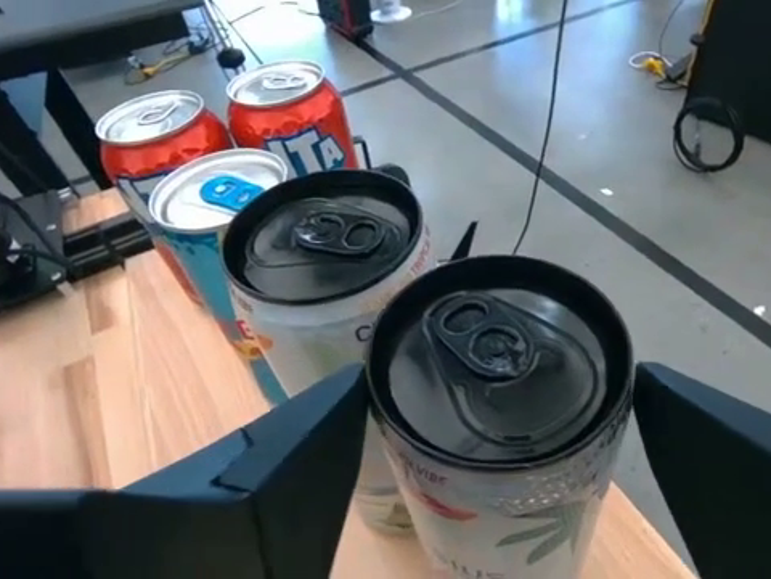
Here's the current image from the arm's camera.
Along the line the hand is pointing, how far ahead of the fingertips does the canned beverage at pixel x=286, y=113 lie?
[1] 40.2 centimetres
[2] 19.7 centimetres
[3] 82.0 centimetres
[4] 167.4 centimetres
[2] 19.7 centimetres
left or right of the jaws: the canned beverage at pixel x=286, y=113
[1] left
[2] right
[1] left
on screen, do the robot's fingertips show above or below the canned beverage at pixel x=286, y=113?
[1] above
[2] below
[2] below
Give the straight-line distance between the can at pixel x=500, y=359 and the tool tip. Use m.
0.006 metres
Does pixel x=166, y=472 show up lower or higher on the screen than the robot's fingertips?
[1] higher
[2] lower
[2] lower
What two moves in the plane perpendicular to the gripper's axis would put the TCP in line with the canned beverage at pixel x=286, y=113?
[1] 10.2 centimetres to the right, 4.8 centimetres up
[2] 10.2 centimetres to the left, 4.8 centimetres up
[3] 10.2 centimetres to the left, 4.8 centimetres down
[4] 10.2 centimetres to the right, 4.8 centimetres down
[2] 10.2 centimetres to the left, 4.8 centimetres up
